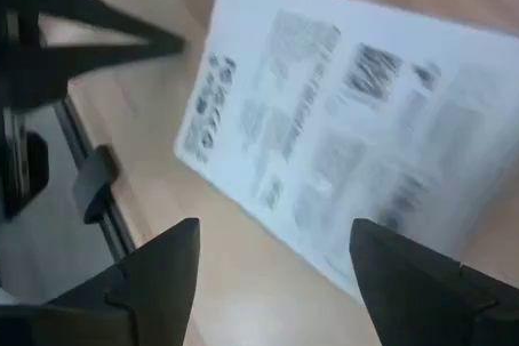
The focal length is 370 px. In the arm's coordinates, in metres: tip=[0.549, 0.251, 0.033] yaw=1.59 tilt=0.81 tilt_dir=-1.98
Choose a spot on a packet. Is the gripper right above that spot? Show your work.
Packet: pixel (376, 131)
Going straight down, the gripper lands at: (341, 213)
Error right in the picture ≈ 0.013 m
Error up in the picture ≈ 0.030 m
Picture right, in the arm's axes = (cos(yaw), sin(yaw)) = (cos(1.59), sin(1.59)) = (-0.019, 1.000)
Picture up, in the arm's axes = (-sin(yaw), cos(yaw)) = (-1.000, -0.019)
Move = error right × picture right + error up × picture up = 0.013 × (-0.019, 1.000) + 0.030 × (-1.000, -0.019) = (-0.030, 0.012) m
Target = tip + move = (0.549, 0.251) + (-0.030, 0.012) = (0.519, 0.263) m
Distance to move = √((-0.030)² + 0.012²) = 0.032 m
Lined up (within 0.02 m)? 0.032 ≥ 0.02, so no
